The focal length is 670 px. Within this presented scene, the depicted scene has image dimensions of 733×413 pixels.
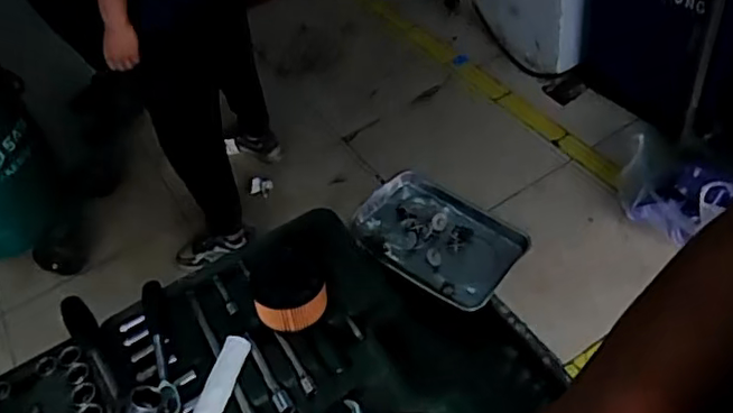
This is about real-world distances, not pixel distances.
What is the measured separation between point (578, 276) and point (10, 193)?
5.337 ft

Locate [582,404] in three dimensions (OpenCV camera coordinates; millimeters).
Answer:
(124, 114, 380)

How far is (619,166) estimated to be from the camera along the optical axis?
2.005m

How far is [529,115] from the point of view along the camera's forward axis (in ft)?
7.641

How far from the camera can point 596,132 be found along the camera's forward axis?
7.182 ft

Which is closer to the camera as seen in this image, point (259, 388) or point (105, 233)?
point (259, 388)

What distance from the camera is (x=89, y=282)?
6.818ft

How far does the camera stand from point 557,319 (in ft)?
5.560

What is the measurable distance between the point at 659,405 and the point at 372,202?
0.614 metres

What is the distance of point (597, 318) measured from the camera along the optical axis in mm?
1675

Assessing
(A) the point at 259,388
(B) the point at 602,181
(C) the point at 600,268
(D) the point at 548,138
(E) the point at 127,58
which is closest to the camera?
(A) the point at 259,388

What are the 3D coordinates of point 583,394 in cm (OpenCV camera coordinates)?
(12.8, 11.0, 38.8)

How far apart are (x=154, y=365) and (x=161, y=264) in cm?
140.2

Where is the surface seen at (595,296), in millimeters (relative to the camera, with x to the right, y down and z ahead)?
(595, 233, 1708)

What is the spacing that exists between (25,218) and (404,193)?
150.5 cm

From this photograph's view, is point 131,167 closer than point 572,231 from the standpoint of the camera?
No

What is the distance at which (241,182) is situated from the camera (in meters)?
2.295

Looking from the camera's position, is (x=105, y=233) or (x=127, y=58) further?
(x=105, y=233)

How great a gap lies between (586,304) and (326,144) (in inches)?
44.04

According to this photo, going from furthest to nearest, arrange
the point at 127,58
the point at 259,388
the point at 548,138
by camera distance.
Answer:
1. the point at 548,138
2. the point at 127,58
3. the point at 259,388

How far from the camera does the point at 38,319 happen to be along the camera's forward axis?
1933 millimetres

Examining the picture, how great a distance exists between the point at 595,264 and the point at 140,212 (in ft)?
4.761

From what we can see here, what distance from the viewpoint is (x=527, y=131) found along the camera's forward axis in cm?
235.6
